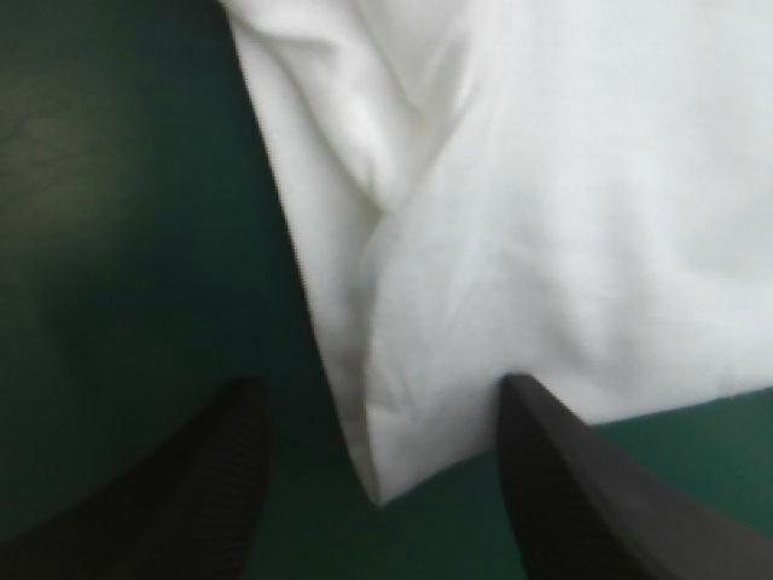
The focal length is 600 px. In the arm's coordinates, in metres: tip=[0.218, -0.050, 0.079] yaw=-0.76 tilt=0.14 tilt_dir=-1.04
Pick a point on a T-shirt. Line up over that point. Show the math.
T-shirt: at (484, 243)
Spot straight below the gripper: (389, 417)
Offset right in the picture ~ 0.015 m
Offset up in the picture ~ 0.039 m
Picture right, in the arm's axes = (cos(yaw), sin(yaw)) = (cos(-0.76), sin(-0.76)) = (0.725, -0.689)
Picture up, in the arm's axes = (-sin(yaw), cos(yaw)) = (0.689, 0.725)
Move = offset right * picture right + offset up * picture up = 0.015 * (0.725, -0.689) + 0.039 * (0.689, 0.725) = (0.038, 0.018) m
Goal = tip + move = (0.218, -0.050) + (0.038, 0.018) = (0.256, -0.032) m
Length of the move = sqrt(0.038**2 + 0.018**2) = 0.042 m
Lined up already (within 0.02 m)? 0.042 >= 0.02, so no
